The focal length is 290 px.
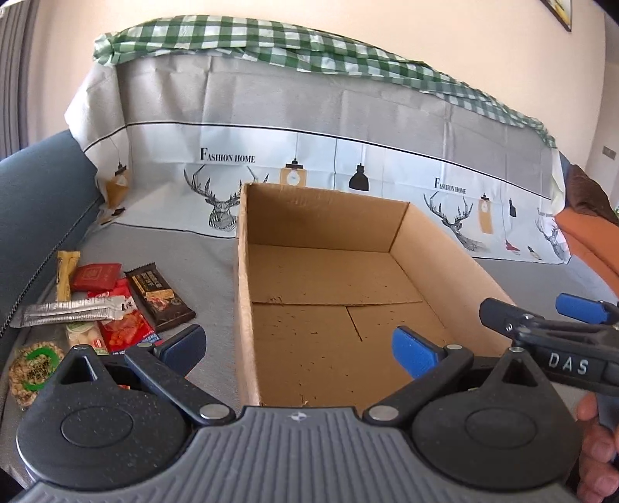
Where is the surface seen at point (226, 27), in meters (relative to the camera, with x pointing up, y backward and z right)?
(0.528, -0.483, -0.170)

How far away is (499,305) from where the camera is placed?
0.494 ft

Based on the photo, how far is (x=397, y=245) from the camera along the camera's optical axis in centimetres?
49.8

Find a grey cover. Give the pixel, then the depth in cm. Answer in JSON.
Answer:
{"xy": [200, 255], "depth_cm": 44.3}

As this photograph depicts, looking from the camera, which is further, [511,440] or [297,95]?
[297,95]

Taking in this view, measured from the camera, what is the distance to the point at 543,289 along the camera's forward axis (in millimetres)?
576

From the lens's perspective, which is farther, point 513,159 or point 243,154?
point 513,159

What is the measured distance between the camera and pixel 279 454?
0.047m

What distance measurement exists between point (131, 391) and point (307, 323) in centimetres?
28.8

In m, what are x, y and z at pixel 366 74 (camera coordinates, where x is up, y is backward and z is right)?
(0.453, -0.591, 0.163)

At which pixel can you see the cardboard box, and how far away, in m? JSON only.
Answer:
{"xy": [332, 294], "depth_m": 0.390}

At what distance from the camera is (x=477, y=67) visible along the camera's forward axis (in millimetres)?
705

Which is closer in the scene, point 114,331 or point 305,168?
point 114,331

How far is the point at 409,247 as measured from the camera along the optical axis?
0.467 m

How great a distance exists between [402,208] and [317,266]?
177 mm

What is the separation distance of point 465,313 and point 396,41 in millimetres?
790

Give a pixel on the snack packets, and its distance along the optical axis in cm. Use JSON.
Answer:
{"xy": [112, 306], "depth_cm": 26.8}

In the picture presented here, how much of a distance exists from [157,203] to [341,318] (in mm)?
434

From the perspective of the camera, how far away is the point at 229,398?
26.1 cm

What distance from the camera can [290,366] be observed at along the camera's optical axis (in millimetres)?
284
